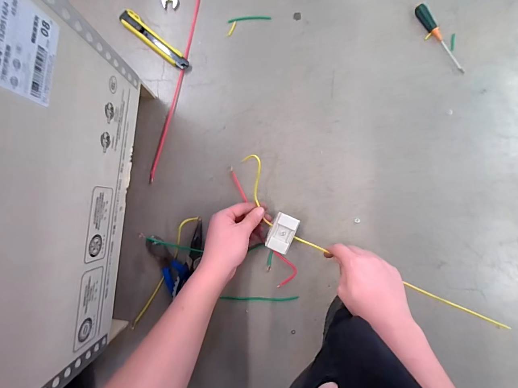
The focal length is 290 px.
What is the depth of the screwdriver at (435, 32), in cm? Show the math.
Edge pixels: (421, 3), (461, 72)
Actual span across the view ~ 14.7 cm
Apparent span = sqrt((461 - 421)**2 + (72 - 3)**2) = 80 px
Depth = focal length * actual span / apparent span = 290 * 14.7 / 80 = 53.3 cm
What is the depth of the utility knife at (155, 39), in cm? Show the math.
Edge pixels: (122, 12), (187, 70)
Actual span across the view ~ 16.1 cm
Apparent span = sqrt((187 - 122)**2 + (70 - 12)**2) = 87 px
Depth = focal length * actual span / apparent span = 290 * 16.1 / 87 = 53.7 cm
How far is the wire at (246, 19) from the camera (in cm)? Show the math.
Edge pixels: (227, 21), (270, 17)
Actual span across the view ~ 8.3 cm
Apparent span = sqrt((270 - 227)**2 + (21 - 17)**2) = 43 px
Depth = focal length * actual span / apparent span = 290 * 8.3 / 43 = 56.0 cm
